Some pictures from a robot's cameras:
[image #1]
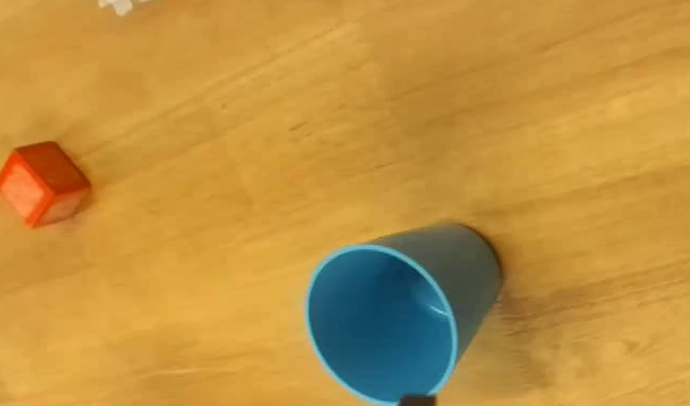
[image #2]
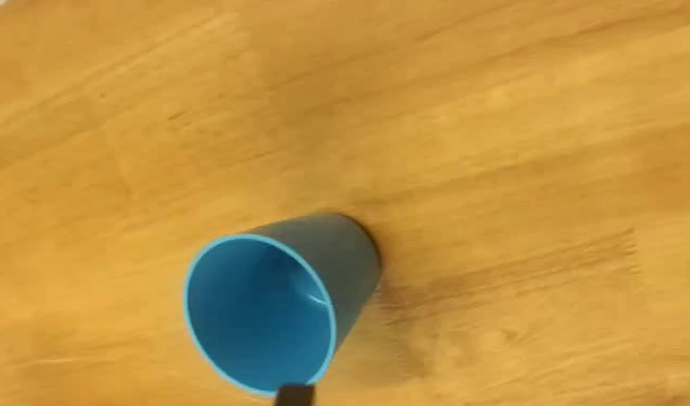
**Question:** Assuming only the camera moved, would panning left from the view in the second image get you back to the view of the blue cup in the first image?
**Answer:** yes

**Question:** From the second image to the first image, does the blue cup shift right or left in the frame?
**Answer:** right

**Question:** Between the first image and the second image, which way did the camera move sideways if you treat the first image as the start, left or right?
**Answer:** right

